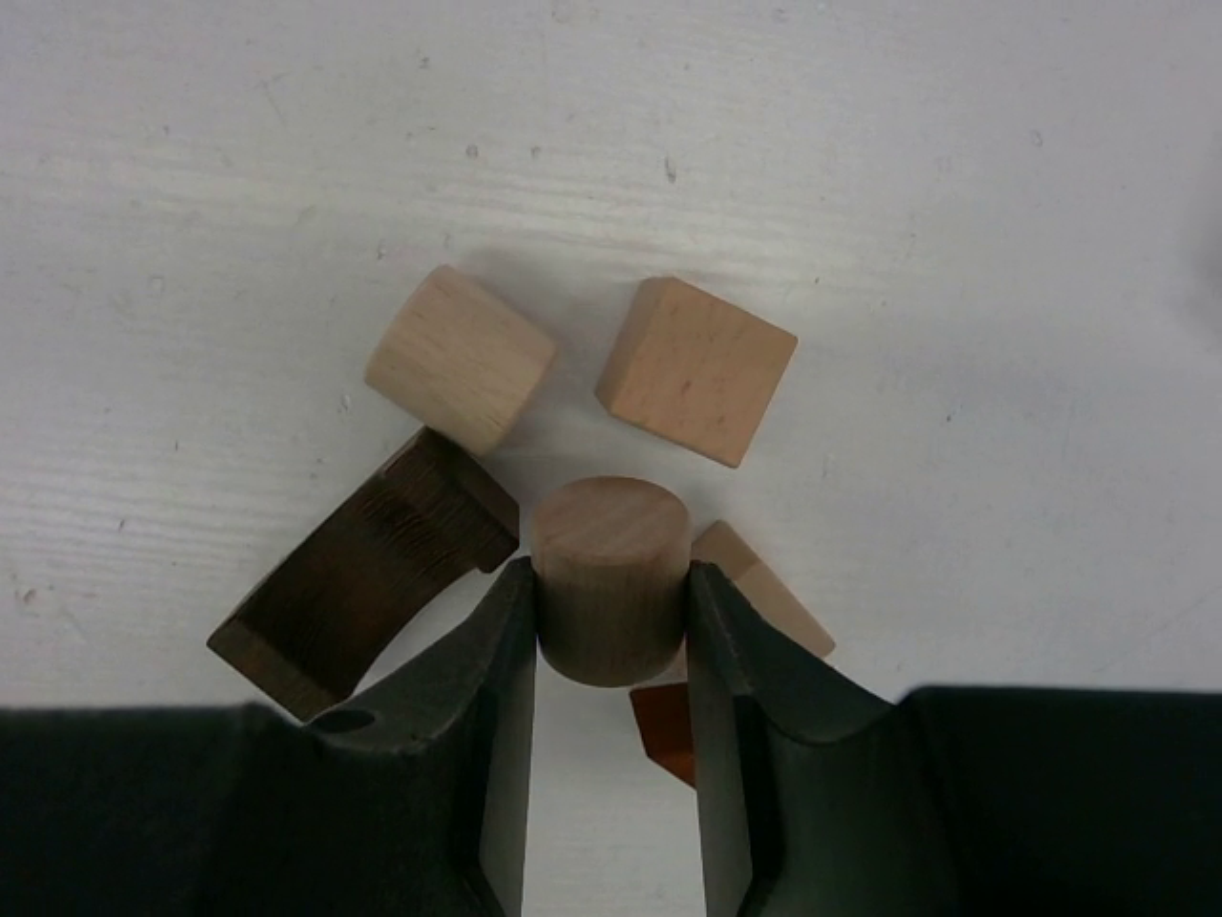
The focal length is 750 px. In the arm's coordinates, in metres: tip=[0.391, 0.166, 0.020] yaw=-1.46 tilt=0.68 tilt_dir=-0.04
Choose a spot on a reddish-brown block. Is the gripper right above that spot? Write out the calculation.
Reddish-brown block: pixel (663, 726)
Where the gripper would land: (619, 560)
Error right in the picture ≈ 0.010 m
Error up in the picture ≈ -0.041 m
Picture right, in the arm's axes = (cos(yaw), sin(yaw)) = (cos(-1.46), sin(-1.46)) = (0.111, -0.994)
Picture up, in the arm's axes = (-sin(yaw), cos(yaw)) = (0.994, 0.111)
Move = error right × picture right + error up × picture up = 0.010 × (0.111, -0.994) + (-0.041) × (0.994, 0.111) = (-0.040, -0.014) m
New position = tip + move = (0.391, 0.166) + (-0.040, -0.014) = (0.351, 0.152) m
Length of the move = √((-0.040)² + (-0.014)²) = 0.042 m
Lined up (within 0.02 m)? 0.042 ≥ 0.02, so no
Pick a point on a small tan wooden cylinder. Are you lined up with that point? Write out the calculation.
Small tan wooden cylinder: pixel (608, 562)
Where the gripper would land: (619, 560)
Error right in the picture ≈ -0.004 m
Error up in the picture ≈ 0.008 m
Picture right, in the arm's axes = (cos(yaw), sin(yaw)) = (cos(-1.46), sin(-1.46)) = (0.111, -0.994)
Picture up, in the arm's axes = (-sin(yaw), cos(yaw)) = (0.994, 0.111)
Move = error right × picture right + error up × picture up = -0.004 × (0.111, -0.994) + 0.008 × (0.994, 0.111) = (0.008, 0.005) m
New position = tip + move = (0.391, 0.166) + (0.008, 0.005) = (0.399, 0.171) m
Length of the move = √(0.008² + 0.005²) = 0.009 m
Lined up (within 0.02 m)? 0.009 < 0.02, so yes
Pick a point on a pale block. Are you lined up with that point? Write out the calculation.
Pale block: pixel (461, 356)
Where the gripper would land: (619, 560)
Error right in the picture ≈ -0.030 m
Error up in the picture ≈ 0.041 m
Picture right, in the arm's axes = (cos(yaw), sin(yaw)) = (cos(-1.46), sin(-1.46)) = (0.111, -0.994)
Picture up, in the arm's axes = (-sin(yaw), cos(yaw)) = (0.994, 0.111)
Move = error right × picture right + error up × picture up = -0.030 × (0.111, -0.994) + 0.041 × (0.994, 0.111) = (0.037, 0.034) m
New position = tip + move = (0.391, 0.166) + (0.037, 0.034) = (0.428, 0.200) m
Length of the move = √(0.037² + 0.034²) = 0.050 m
Lined up (within 0.02 m)? 0.050 ≥ 0.02, so no
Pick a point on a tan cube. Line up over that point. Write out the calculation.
Tan cube: pixel (697, 369)
Where the gripper would land: (619, 560)
Error right in the picture ≈ 0.015 m
Error up in the picture ≈ 0.038 m
Picture right, in the arm's axes = (cos(yaw), sin(yaw)) = (cos(-1.46), sin(-1.46)) = (0.111, -0.994)
Picture up, in the arm's axes = (-sin(yaw), cos(yaw)) = (0.994, 0.111)
Move = error right × picture right + error up × picture up = 0.015 × (0.111, -0.994) + 0.038 × (0.994, 0.111) = (0.039, -0.011) m
New position = tip + move = (0.391, 0.166) + (0.039, -0.011) = (0.430, 0.155) m
Length of the move = √(0.039² + (-0.011)²) = 0.041 m
Lined up before the move (within 0.02 m)? 0.041 ≥ 0.02, so no
